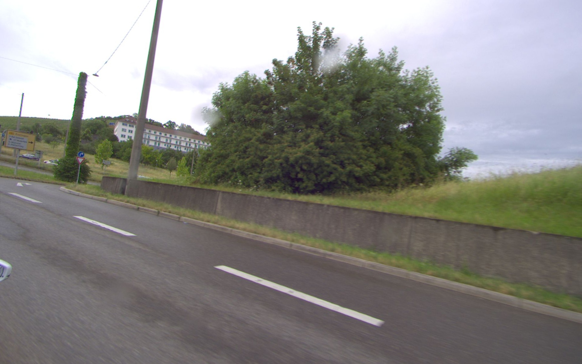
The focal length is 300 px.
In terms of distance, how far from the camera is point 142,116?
1622 centimetres

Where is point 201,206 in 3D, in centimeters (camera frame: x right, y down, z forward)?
(-387, 67, 1274)

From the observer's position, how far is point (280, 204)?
10.6 metres

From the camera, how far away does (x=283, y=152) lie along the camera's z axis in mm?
13451

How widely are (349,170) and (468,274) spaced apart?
6.45 meters

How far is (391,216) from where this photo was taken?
8.54 meters

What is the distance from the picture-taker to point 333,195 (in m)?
13.0

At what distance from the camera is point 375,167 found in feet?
48.4

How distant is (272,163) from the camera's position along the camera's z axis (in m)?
12.9

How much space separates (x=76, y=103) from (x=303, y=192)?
32.7m

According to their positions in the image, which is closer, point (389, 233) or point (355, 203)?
point (389, 233)

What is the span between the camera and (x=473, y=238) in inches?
290

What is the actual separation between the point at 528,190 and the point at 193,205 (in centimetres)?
1233

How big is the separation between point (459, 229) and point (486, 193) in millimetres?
3764

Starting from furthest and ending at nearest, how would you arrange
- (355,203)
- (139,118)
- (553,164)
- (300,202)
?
1. (139,118)
2. (553,164)
3. (355,203)
4. (300,202)

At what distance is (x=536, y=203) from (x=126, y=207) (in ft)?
49.7

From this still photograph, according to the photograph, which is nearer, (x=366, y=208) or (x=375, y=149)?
(x=366, y=208)

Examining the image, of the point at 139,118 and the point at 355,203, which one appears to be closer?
the point at 355,203

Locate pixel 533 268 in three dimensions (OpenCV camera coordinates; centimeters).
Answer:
(536, 167, 663)

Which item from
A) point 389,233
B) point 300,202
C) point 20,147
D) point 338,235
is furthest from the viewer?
point 20,147

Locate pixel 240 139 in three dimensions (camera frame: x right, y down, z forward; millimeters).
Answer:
(-2574, -2439, 14981)

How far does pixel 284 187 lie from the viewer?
12863mm

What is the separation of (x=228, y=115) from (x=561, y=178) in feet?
47.8
